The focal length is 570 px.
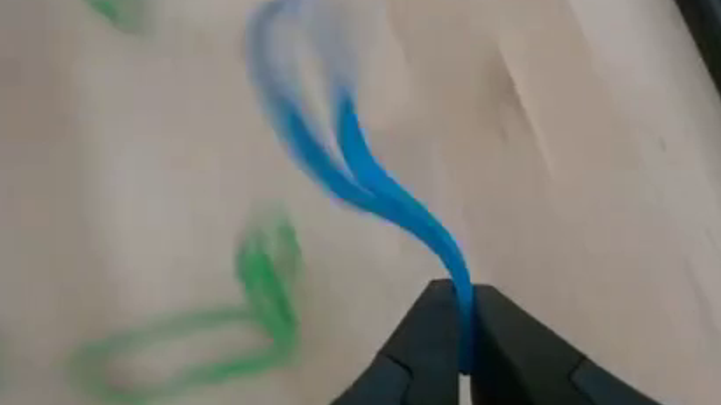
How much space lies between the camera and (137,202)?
0.745 feet

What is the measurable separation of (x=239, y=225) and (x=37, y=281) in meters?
0.073

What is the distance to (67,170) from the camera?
227mm

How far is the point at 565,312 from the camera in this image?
235mm

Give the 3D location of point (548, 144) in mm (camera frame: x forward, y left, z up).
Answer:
(255, -87, 27)

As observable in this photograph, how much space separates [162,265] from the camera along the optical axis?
22.2cm

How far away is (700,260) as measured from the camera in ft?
0.815

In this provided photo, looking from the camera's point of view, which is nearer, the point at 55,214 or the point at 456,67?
the point at 55,214

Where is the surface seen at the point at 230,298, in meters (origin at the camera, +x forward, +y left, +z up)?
(0.221, 0.049, -0.037)

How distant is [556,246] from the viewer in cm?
24.2

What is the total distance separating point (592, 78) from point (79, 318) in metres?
0.242

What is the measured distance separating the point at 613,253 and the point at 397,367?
20.5 centimetres

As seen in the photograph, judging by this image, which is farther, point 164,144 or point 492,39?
point 492,39

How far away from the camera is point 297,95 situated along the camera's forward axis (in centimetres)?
24.7

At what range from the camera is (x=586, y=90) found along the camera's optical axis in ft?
0.869

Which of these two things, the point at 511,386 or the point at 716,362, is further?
the point at 716,362

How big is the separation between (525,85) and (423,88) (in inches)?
1.95

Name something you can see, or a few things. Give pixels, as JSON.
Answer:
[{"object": "blue rubber band", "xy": [344, 153]}]
